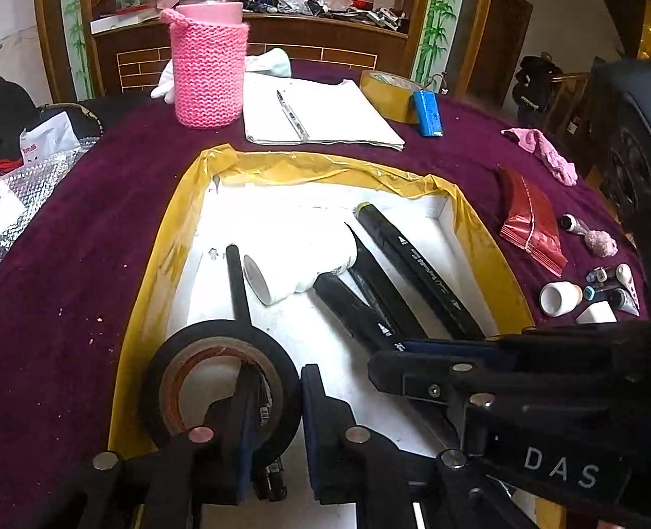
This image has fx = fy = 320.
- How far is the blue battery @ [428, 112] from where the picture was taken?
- About 38cm
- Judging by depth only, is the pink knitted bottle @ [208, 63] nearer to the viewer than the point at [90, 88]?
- Yes
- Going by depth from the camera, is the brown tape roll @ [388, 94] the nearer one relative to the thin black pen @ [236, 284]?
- No
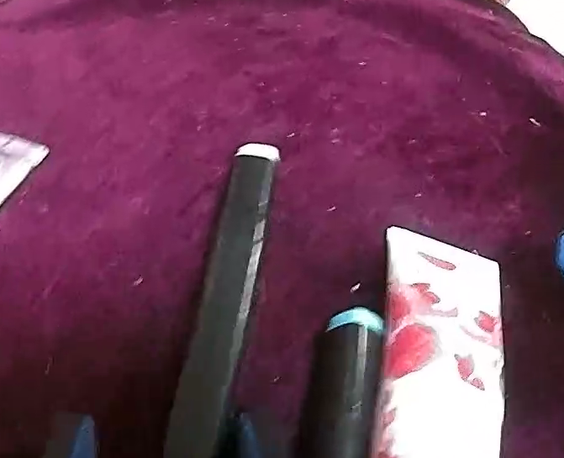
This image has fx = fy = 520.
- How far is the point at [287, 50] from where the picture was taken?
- About 22cm
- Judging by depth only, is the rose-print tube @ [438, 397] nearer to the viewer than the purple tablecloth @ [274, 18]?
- Yes
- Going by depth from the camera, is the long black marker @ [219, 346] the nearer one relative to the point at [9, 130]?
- Yes
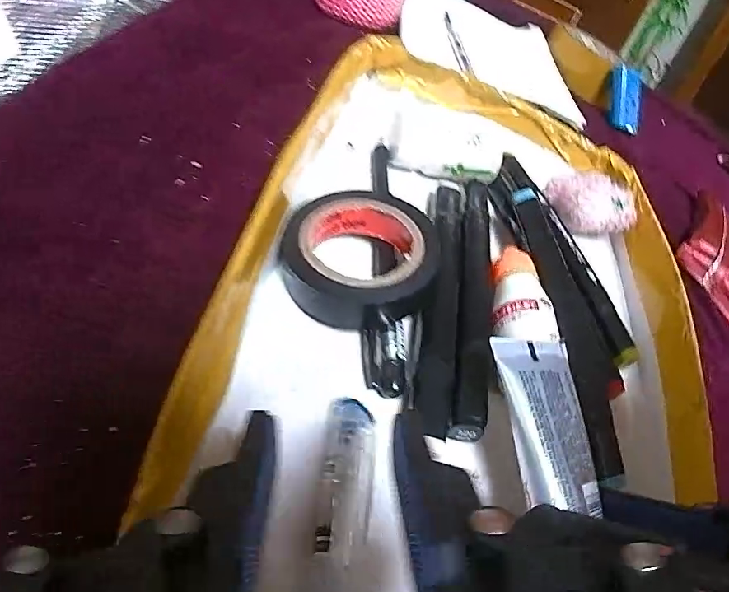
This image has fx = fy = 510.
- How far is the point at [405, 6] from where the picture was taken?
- About 40cm
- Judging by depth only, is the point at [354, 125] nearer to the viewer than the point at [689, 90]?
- Yes
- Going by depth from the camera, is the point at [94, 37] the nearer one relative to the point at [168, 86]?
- No
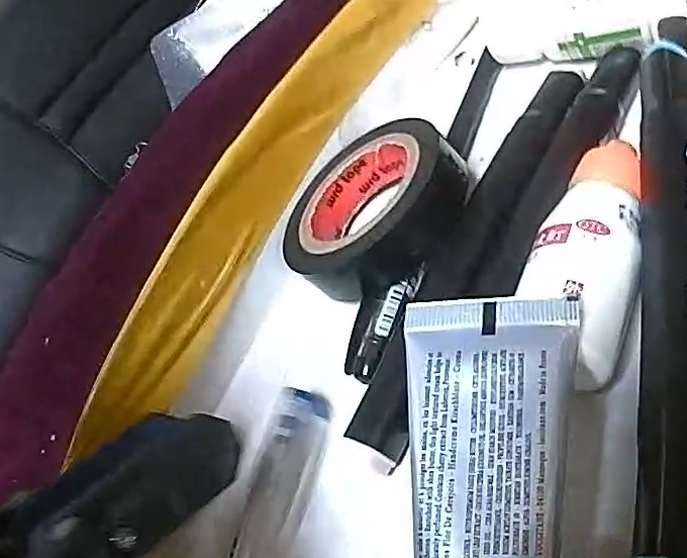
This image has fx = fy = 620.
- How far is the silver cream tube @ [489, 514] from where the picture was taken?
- About 10cm
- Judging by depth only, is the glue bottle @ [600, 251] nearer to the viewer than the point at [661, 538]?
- No
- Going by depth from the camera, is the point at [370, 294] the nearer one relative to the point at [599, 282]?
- No
